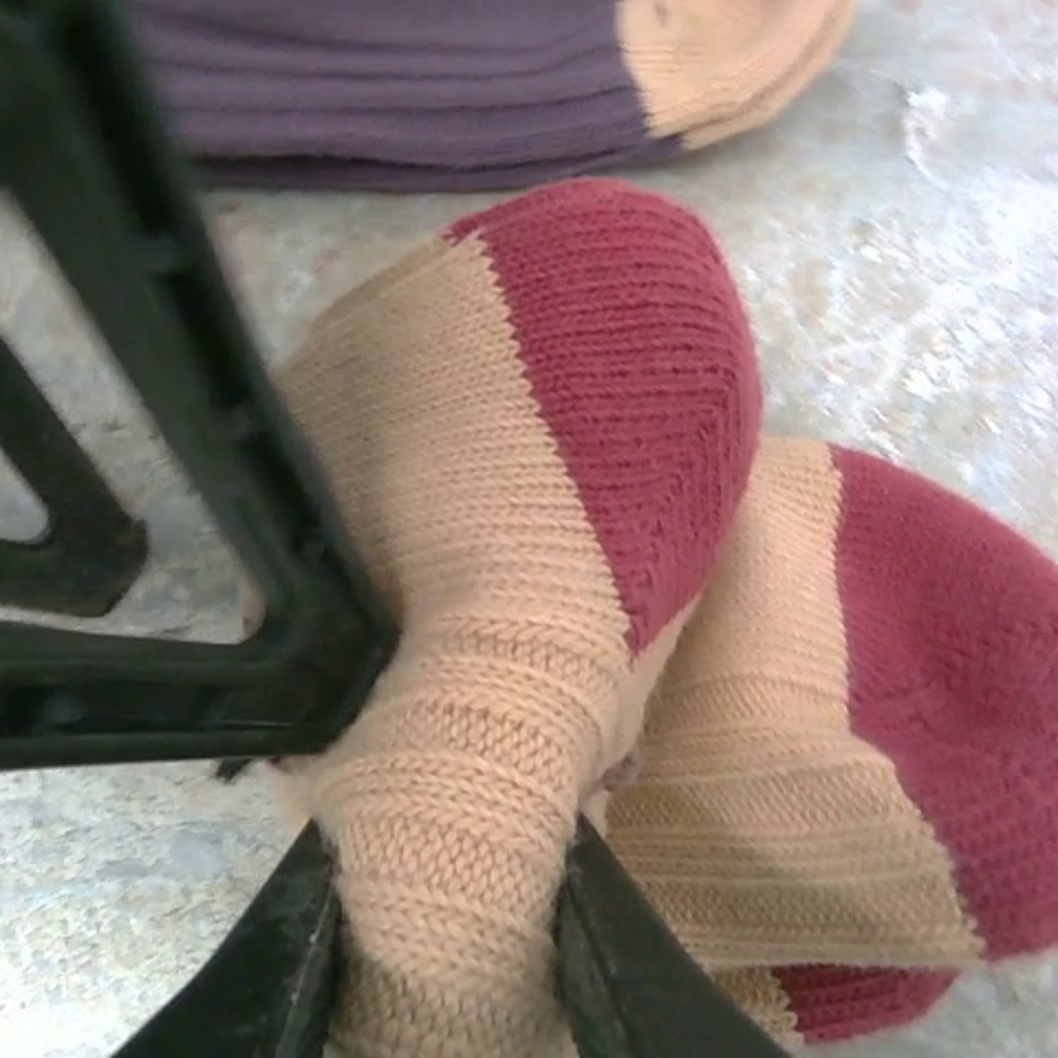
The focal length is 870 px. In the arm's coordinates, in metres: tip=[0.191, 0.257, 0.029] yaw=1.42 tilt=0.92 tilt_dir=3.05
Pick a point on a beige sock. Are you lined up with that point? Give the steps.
Beige sock: pixel (466, 730)
Spot straight below the gripper: (448, 845)
Gap right in the image ≈ 0.004 m
Gap up in the image ≈ 0.006 m
Image right, in the arm's axes = (cos(yaw), sin(yaw)) = (cos(1.42), sin(1.42)) = (0.150, 0.989)
Image up, in the arm's axes = (-sin(yaw), cos(yaw)) = (-0.989, 0.150)
Move = gap right * image right + gap up * image up = 0.004 * (0.150, 0.989) + 0.006 * (-0.989, 0.150) = (-0.005, 0.005) m
New position = tip + move = (0.191, 0.257) + (-0.005, 0.005) = (0.186, 0.262) m
Distance to move = sqrt((-0.005)^2 + 0.005^2) = 0.007 m
Lined up (within 0.02 m)? 0.007 < 0.02, so yes
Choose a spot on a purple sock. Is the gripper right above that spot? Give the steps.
Purple sock: pixel (380, 76)
Spot straight below the gripper: (448, 845)
Gap right in the image ≈ -0.013 m
Gap up in the image ≈ 0.147 m
Image right, in the arm's axes = (cos(yaw), sin(yaw)) = (cos(1.42), sin(1.42)) = (0.150, 0.989)
Image up, in the arm's axes = (-sin(yaw), cos(yaw)) = (-0.989, 0.150)
Move = gap right * image right + gap up * image up = -0.013 * (0.150, 0.989) + 0.147 * (-0.989, 0.150) = (-0.147, 0.009) m
New position = tip + move = (0.191, 0.257) + (-0.147, 0.009) = (0.044, 0.266) m
Distance to move = sqrt((-0.147)^2 + 0.009^2) = 0.147 m
Lined up (within 0.02 m)? 0.147 >= 0.02, so no
